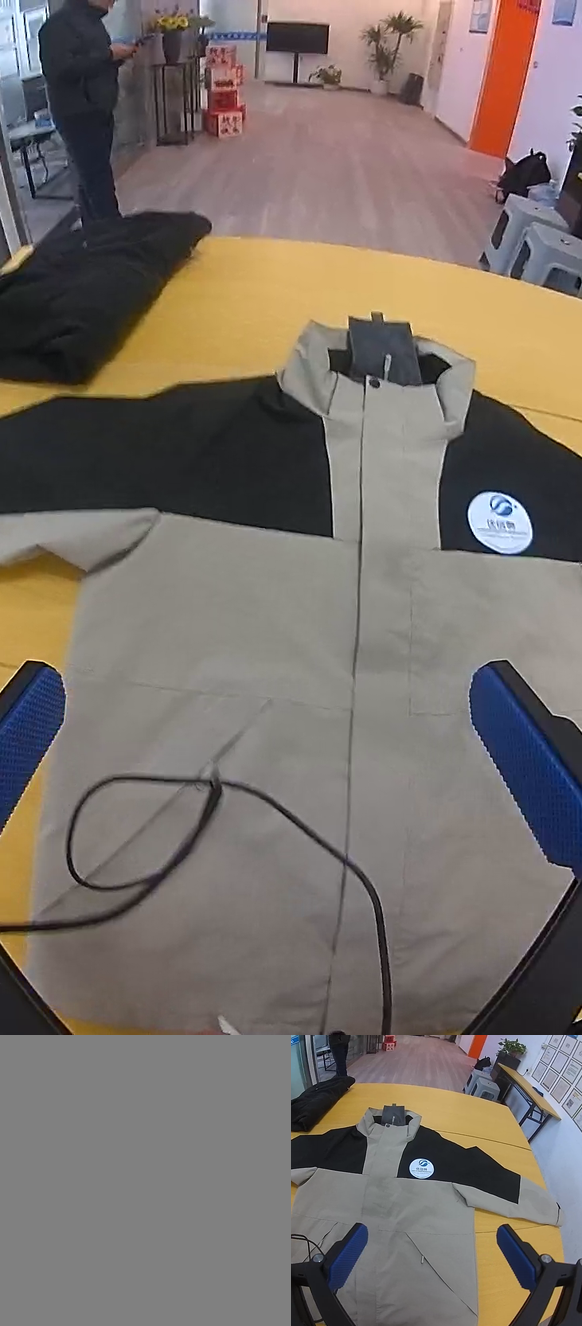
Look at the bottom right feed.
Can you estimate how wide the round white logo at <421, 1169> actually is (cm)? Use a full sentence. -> The real width of the round white logo at <421, 1169> is roughly 7.7 cm.
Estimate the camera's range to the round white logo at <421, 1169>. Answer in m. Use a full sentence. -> The distance from the camera to the round white logo at <421, 1169> is 0.470 m.
